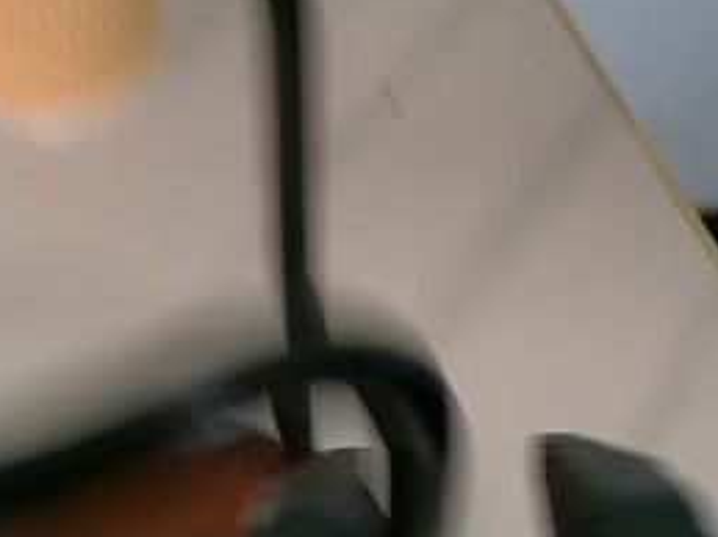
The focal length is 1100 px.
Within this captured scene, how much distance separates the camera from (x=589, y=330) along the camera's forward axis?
23.0cm

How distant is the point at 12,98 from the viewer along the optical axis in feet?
0.93

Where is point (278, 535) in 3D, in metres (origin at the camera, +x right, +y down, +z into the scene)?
(-0.006, 0.020, 0.080)

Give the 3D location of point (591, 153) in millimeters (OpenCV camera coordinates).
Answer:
(56, -27, 269)

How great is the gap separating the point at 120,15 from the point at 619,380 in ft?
0.49

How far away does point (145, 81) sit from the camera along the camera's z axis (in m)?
0.29

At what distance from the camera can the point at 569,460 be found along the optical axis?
0.09 m

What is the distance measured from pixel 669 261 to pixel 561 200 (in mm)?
29

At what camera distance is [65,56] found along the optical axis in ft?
0.90

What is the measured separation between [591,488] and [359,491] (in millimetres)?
18

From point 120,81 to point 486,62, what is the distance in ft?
0.32

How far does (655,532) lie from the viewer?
0.08 m

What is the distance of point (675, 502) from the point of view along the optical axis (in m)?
0.08

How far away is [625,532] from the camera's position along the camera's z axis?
0.08m

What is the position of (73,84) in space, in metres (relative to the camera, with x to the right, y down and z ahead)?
(-0.073, -0.047, 0.281)

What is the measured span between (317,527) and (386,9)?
0.812ft

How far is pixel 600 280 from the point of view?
240 mm
